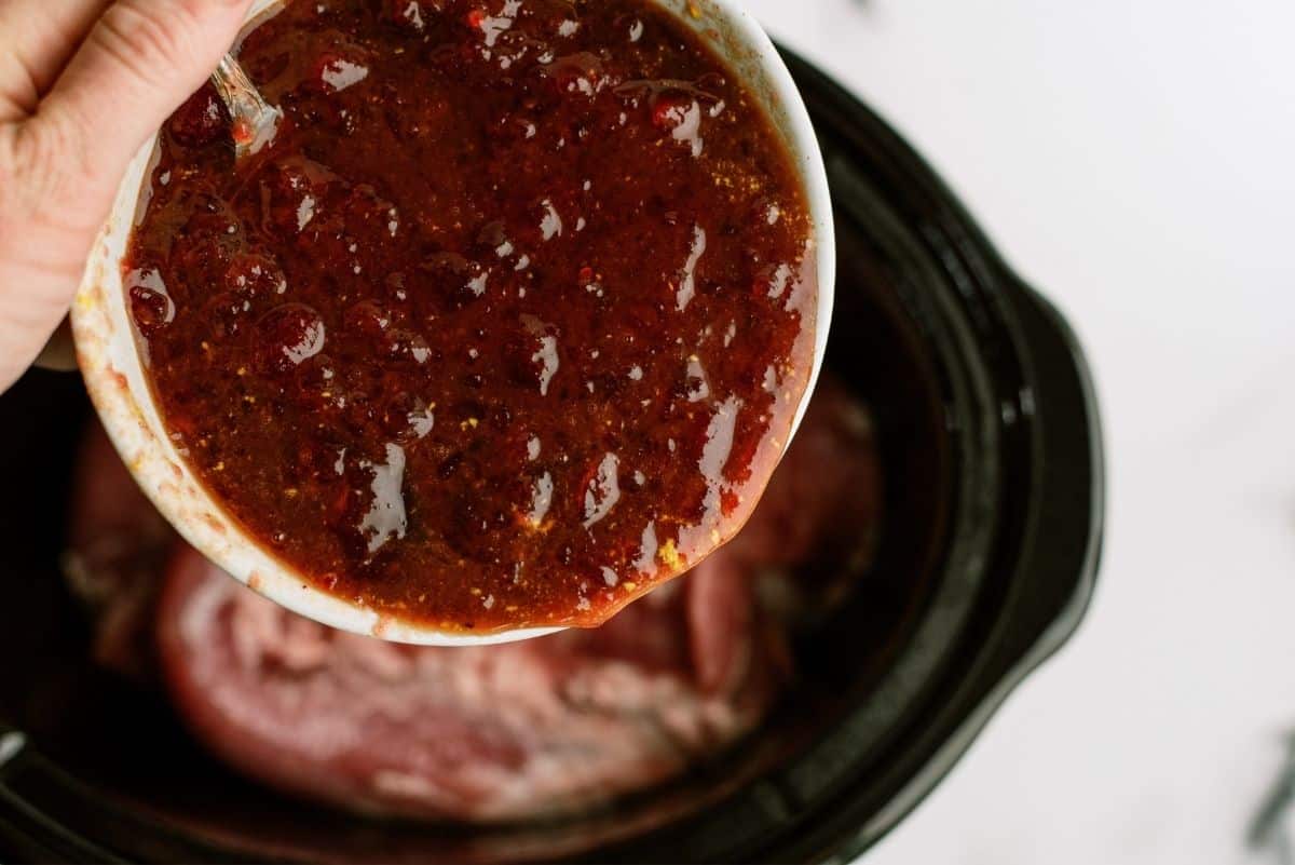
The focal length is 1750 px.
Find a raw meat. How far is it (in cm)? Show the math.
Position in the image: (484, 691)
Opposite edges: (101, 659), (846, 588)
Apparent span = √((846 - 101)² + (659 - 588)²) = 748 px
Actual span ≈ 22.0 cm
Distance from the camera = focal length · actual span / apparent span = 1750 · 22.0 / 748 = 51.5 cm
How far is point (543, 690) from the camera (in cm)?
51.6
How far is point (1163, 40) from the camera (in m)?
0.52
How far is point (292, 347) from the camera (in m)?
0.38
